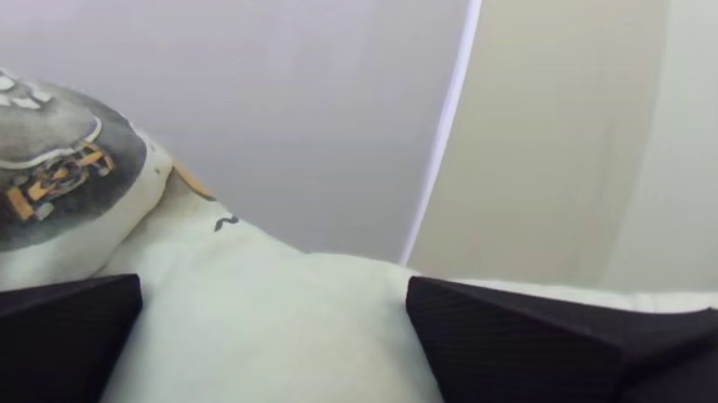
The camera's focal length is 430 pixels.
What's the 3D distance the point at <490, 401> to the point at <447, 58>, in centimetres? Around 53.0 cm.
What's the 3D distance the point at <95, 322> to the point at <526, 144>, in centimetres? Around 72.6 cm.
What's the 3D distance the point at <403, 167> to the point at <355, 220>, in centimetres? Around 9.6 cm.
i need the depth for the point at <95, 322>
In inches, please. Around 2.8 in.
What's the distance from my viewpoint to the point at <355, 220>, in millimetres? It's about 569 mm away.
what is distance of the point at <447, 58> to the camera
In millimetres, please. I'd estimate 543 mm.
